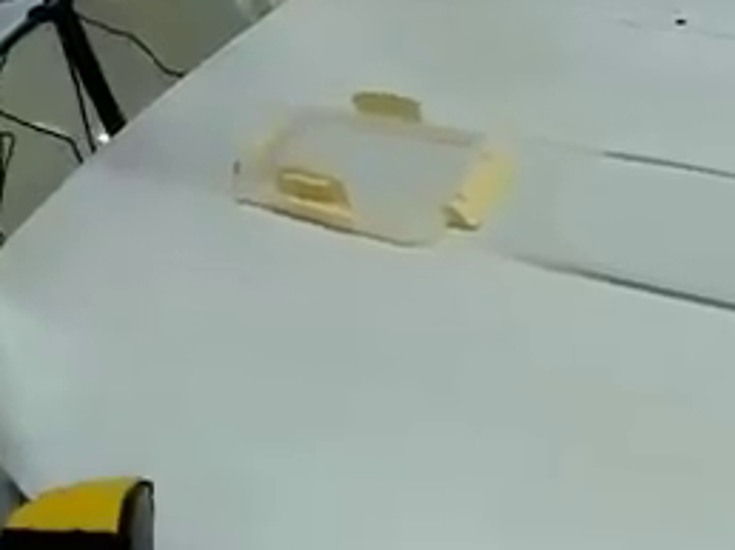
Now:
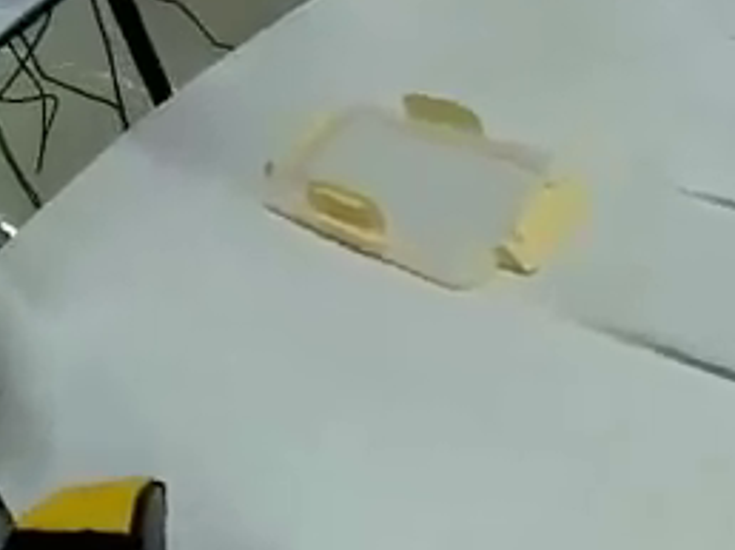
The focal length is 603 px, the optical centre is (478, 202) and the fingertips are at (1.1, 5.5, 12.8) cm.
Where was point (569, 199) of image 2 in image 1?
[504, 168]
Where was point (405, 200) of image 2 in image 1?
[363, 181]
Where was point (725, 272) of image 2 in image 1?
[645, 212]
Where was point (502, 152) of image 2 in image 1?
[443, 137]
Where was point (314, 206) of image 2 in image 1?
[284, 191]
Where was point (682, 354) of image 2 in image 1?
[611, 277]
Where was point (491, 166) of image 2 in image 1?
[434, 149]
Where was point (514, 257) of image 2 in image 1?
[460, 216]
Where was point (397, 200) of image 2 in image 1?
[356, 180]
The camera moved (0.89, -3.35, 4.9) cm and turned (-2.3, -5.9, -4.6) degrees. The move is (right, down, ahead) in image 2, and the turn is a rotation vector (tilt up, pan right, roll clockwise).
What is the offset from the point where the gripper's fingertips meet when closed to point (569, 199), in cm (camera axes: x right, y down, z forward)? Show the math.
Match in image 1: (504, 168)
Lens distortion: small
Without the rotation = (504, 168) rotated by (2.3, 5.9, 4.6) degrees = (570, 148)
Shift in y = 148 − 199 = -51 px
Pixels from centre = 148 − 202 = -54 px
Depth = (focal length × move down − pixels from centre × move ahead) / shift = (603 × (-3.35) − (-54) × 4.9) / (-51) = (-2020.05 − (-264.6)) / (-51) = -1755.45 / (-51) = 34.4 cm
Right of the camera = (x − centre x) × depth / focal length = (569 − 478) × 34.4 / 603 = 5.2 cm
Down from the camera = (y − centre y) × depth / focal length = (199 − 202) × 34.4 / 603 = -0.2 cm
From the fingertips = (right, down, depth) − fingertips = (5.2, -0.2, 34.4) − (1.1, 5.5, 12.8) = (4.1, -5.7, 21.6) cm
Is that point where the fingertips would close? no
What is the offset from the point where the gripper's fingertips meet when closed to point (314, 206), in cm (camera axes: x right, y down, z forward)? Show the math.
Match in image 1: (284, 191)
Lens distortion: small
Without the rotation = (284, 191) rotated by (2.3, 5.9, 4.6) degrees = (353, 155)
Shift in y = 155 − 206 = -51 px
Pixels from centre = 155 − 202 = -47 px
Depth = (focal length × move down − pixels from centre × move ahead) / shift = (603 × (-3.35) − (-47) × 4.9) / (-51) = (-2020.05 − (-230.3)) / (-51) = -1789.75 / (-51) = 35.1 cm
Right of the camera ≈ -9.8 cm
Down from the camera ≈ 0.3 cm
From the fingertips = (right, down, depth) − fingertips = (-9.8, 0.3, 35.1) − (1.1, 5.5, 12.8) = (-10.9, -5.2, 22.3) cm
Is that point where the fingertips would close? no
